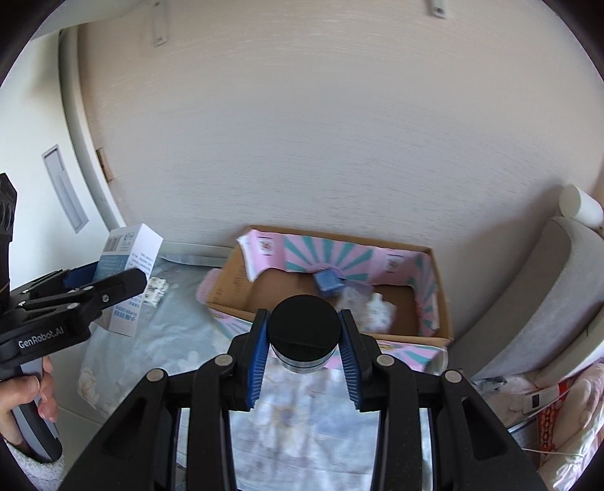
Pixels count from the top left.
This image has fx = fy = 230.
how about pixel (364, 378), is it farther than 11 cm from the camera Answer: No
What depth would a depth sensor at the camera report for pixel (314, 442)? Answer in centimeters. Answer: 23.4
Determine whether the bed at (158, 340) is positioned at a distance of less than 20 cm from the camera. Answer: No
